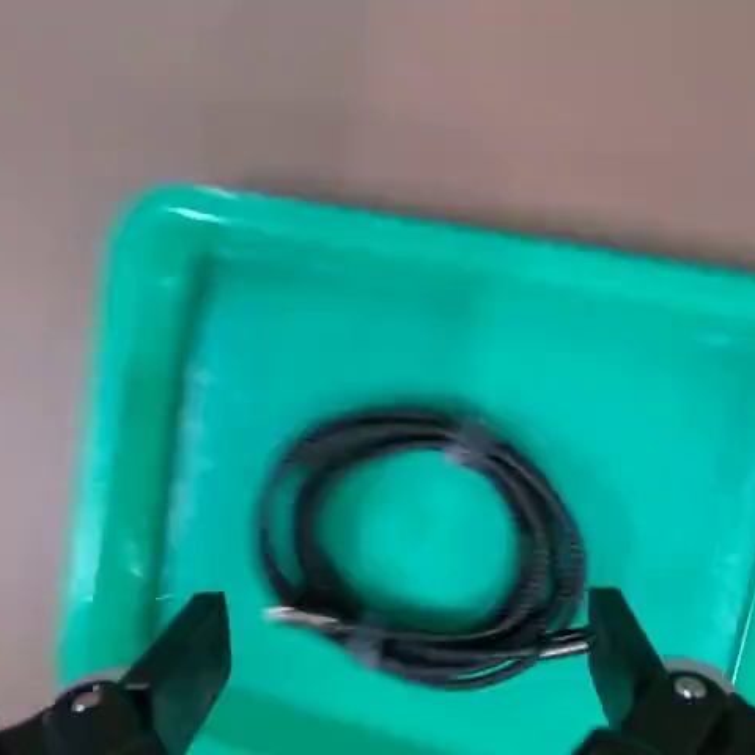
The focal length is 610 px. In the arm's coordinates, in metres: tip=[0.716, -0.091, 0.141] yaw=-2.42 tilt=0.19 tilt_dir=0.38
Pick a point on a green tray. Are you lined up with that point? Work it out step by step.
Green tray: pixel (697, 409)
Going straight down, the gripper lands at: (479, 480)
Offset right in the image ≈ 0.097 m
Offset up in the image ≈ 0.035 m
Image right, in the arm's axes = (cos(yaw), sin(yaw)) = (cos(-2.42), sin(-2.42)) = (-0.751, -0.661)
Image up, in the arm's axes = (-sin(yaw), cos(yaw)) = (0.661, -0.751)
Move = offset right · image right + offset up · image up = 0.097 · (-0.751, -0.661) + 0.035 · (0.661, -0.751) = (-0.050, -0.090) m
Target = tip + move = (0.716, -0.091) + (-0.050, -0.090) = (0.666, -0.181) m
Distance to move = √((-0.050)² + (-0.090)²) = 0.103 m
Lined up (within 0.02 m)? 0.103 ≥ 0.02, so no
